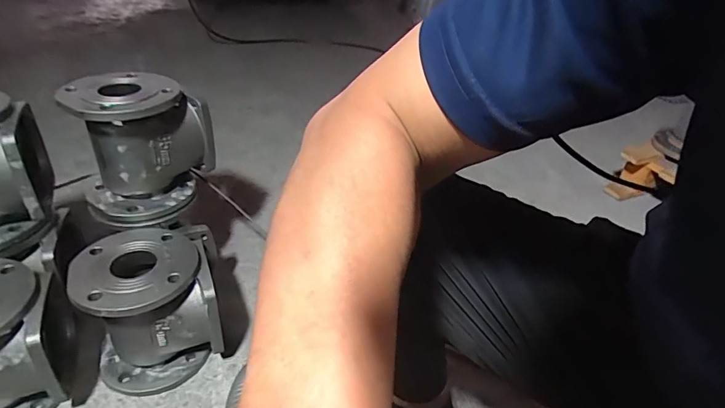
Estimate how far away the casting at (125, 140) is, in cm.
75.7
